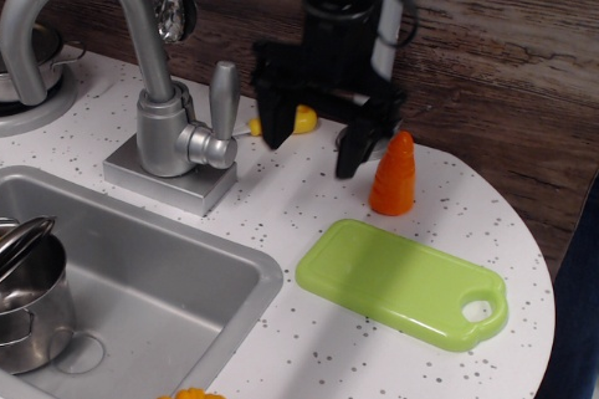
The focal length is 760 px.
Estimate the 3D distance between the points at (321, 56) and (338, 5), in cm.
3.4
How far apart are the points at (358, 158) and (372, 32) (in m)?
0.07
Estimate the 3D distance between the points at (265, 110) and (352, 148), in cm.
6.4
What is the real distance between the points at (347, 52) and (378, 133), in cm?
5.3
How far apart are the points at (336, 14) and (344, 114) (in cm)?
6.9
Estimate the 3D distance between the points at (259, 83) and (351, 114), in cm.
6.2
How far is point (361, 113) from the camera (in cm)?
45.4
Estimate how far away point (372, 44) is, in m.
0.46
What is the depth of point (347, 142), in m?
0.47
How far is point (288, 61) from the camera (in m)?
0.46
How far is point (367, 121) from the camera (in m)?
0.45
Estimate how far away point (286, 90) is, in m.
0.48
